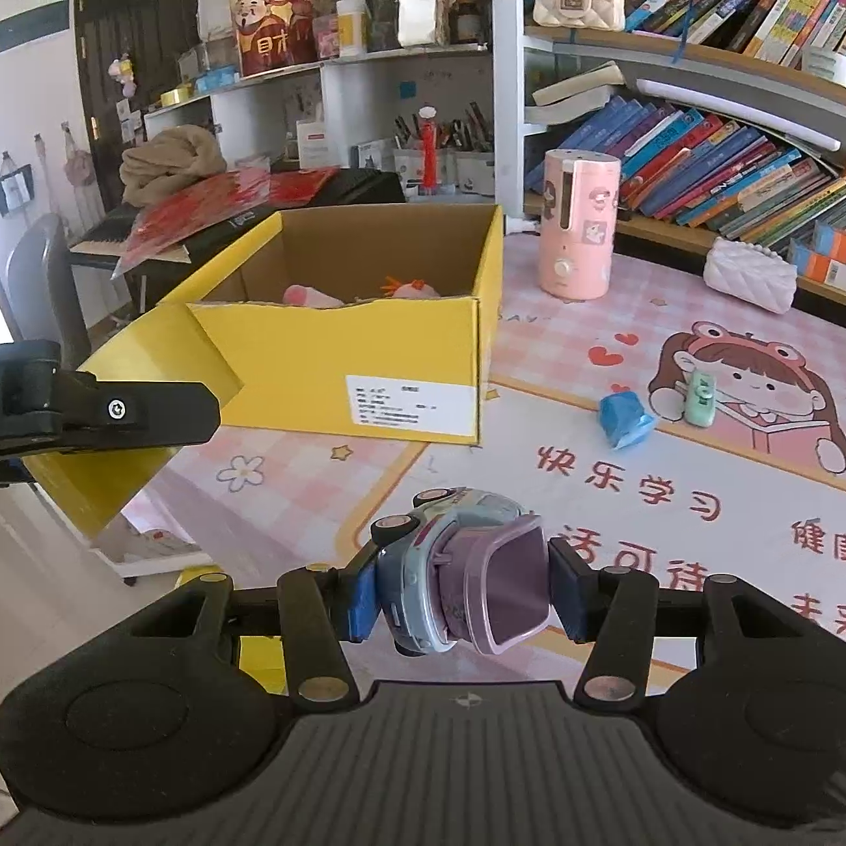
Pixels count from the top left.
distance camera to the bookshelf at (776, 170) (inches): 20.5
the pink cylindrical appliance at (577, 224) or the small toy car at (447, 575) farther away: pink cylindrical appliance
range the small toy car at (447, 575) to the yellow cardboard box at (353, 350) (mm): 225
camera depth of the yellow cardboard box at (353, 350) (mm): 308
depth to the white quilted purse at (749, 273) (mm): 508
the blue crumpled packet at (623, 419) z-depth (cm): 34.7
